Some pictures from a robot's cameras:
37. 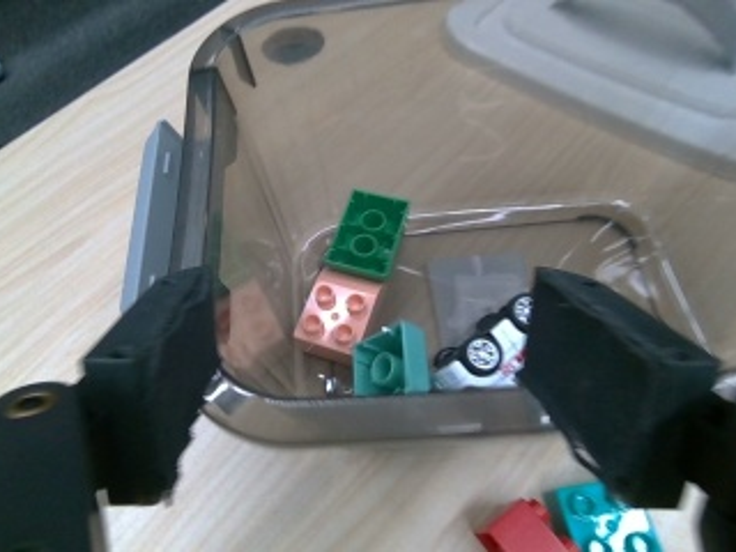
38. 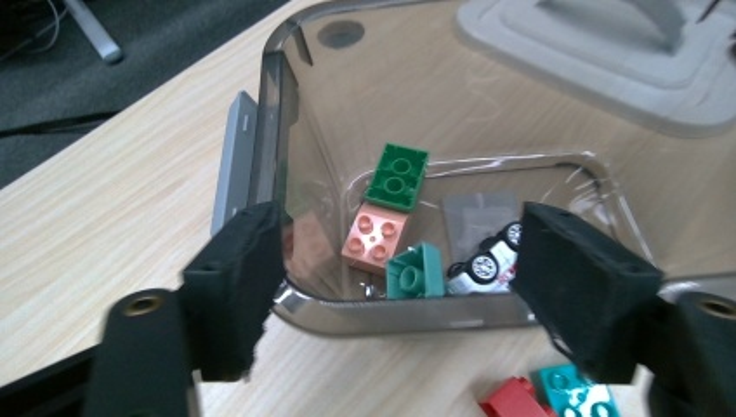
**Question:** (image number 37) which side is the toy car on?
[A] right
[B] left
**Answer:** [A]

